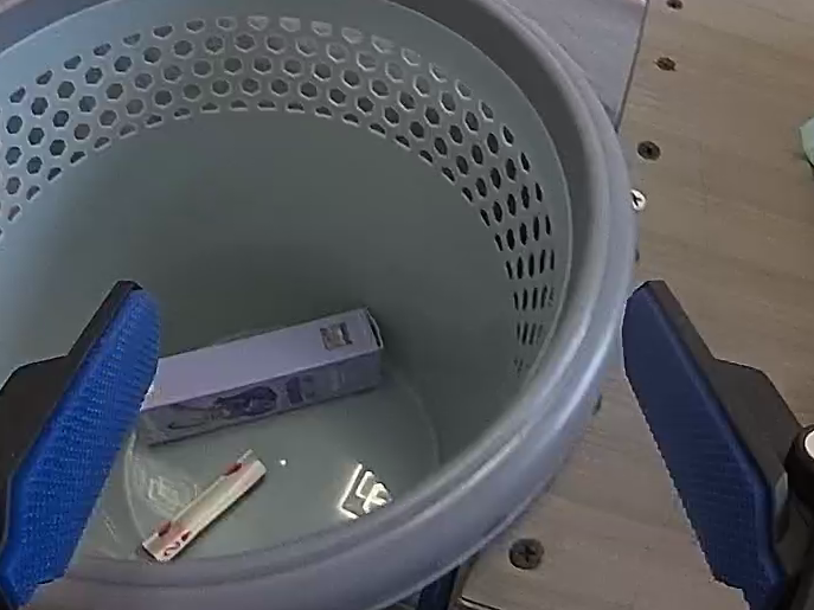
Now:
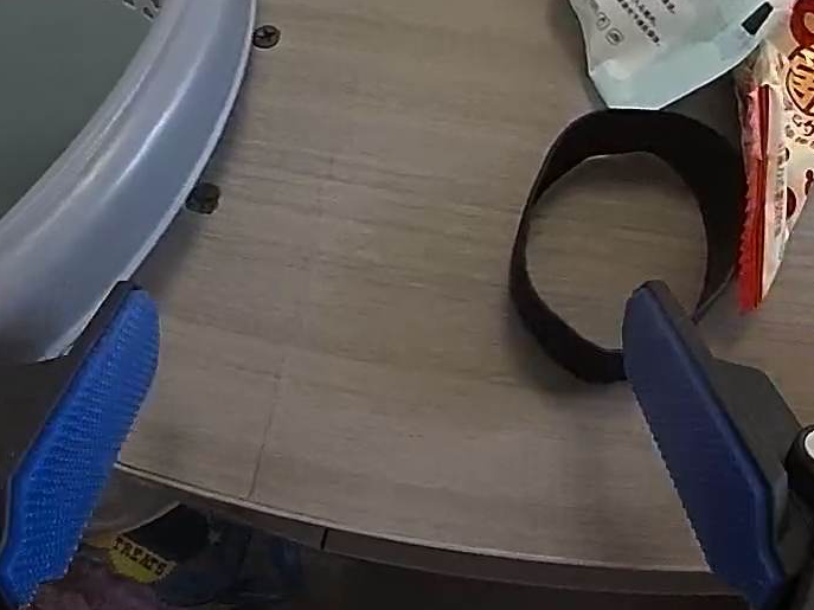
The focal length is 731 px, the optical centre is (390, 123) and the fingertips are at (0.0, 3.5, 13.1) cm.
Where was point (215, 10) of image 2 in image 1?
[626, 248]
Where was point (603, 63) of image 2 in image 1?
out of view
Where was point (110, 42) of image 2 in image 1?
[390, 186]
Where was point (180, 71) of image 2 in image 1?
[607, 315]
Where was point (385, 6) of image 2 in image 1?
[718, 238]
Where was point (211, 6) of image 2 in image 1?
[625, 245]
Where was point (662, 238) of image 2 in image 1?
out of view
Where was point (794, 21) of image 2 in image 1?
out of view
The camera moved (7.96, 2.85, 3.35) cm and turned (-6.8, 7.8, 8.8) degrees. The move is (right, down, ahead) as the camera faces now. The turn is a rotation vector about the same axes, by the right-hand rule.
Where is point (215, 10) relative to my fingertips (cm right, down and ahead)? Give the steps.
Same point in image 1: (626, 248)
Lens distortion: small
Without the rotation = (626, 248) rotated by (6.8, -7.8, -8.8) degrees = (527, 129)
Shift in x = 527 - 215 = 312 px
Pixels from centre = 527 - 390 = 137 px
Depth = (focal length × move right - pixels from centre × move ahead) / shift = (731 × 7.96 - 137 × 3.35) / 312 = (5818.76 - 458.95) / 312 = 5359.81 / 312 = 17.2 cm
Right of the camera = (x - centre x) × depth / focal length = (215 - 390) × 17.2 / 731 = -4.1 cm
Down from the camera = (y - centre y) × depth / focal length = (10 - 123) × 17.2 / 731 = -2.7 cm
From the fingertips = (right, down, depth) - fingertips = (-4.1, -2.7, 17.2) - (0.0, 3.5, 13.1) = (-4.1, -6.2, 4.1) cm
Is that point where the fingertips would close? no
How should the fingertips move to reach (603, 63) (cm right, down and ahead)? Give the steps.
Same point in image 1: out of view, so can't triangulate
Estimated depth ≈ 17.8 cm
Right of the camera ≈ 5.4 cm
Down from the camera ≈ -1.5 cm
From the fingertips = (right, down, depth) - fingertips = (5.4, -1.5, 17.8) - (0.0, 3.5, 13.1) = (5.4, -5.0, 4.7) cm
Is that point where the fingertips would close? no
